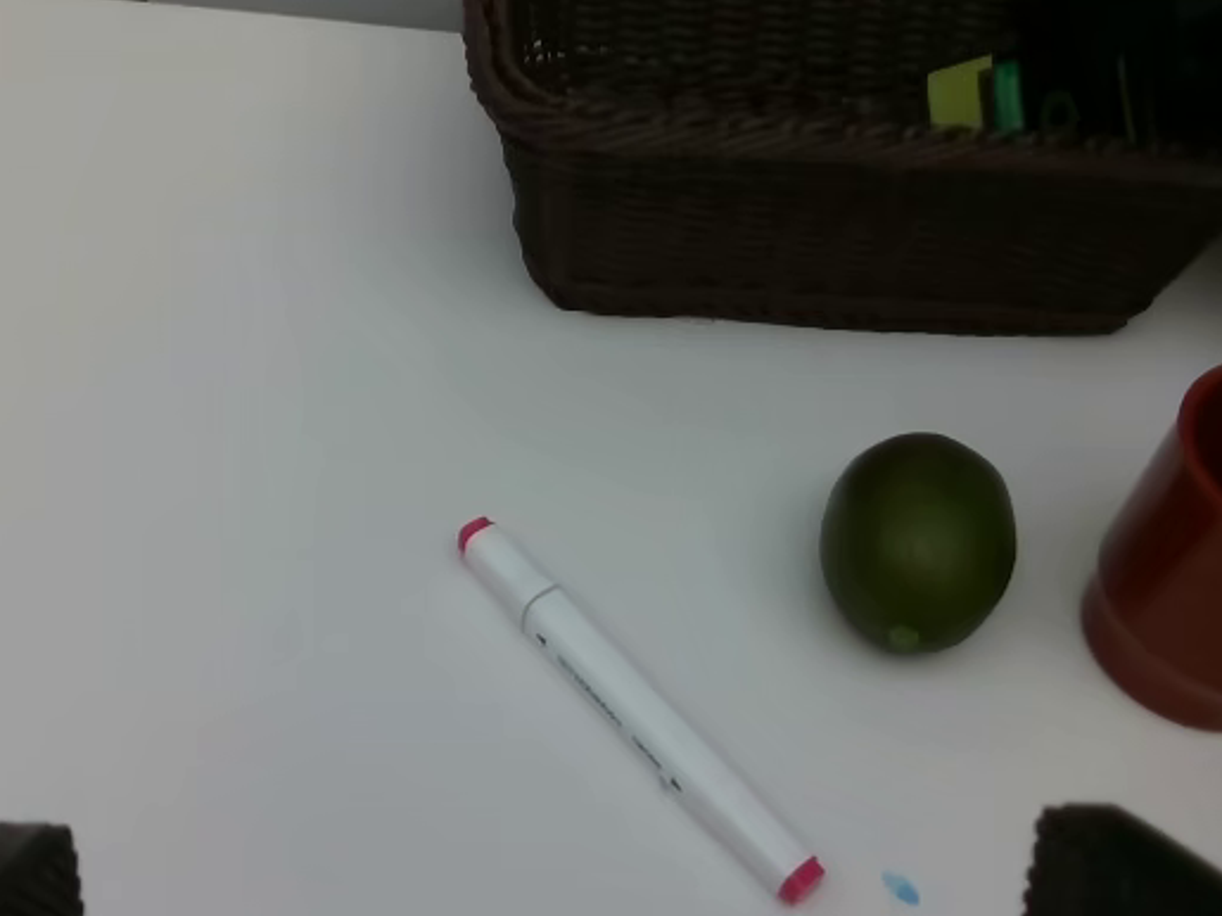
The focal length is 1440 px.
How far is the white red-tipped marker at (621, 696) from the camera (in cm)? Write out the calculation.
Actual size ≈ 16.0 cm
Edges: (462, 527), (808, 895)
Apparent size = √((808 − 462)² + (895 − 527)²) = 505 px
Distance = focal length × actual size / apparent size = 1440 × 16.0 / 505 = 45.6 cm
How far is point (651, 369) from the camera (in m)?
0.555
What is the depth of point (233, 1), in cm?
68.6
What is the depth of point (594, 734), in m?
0.450
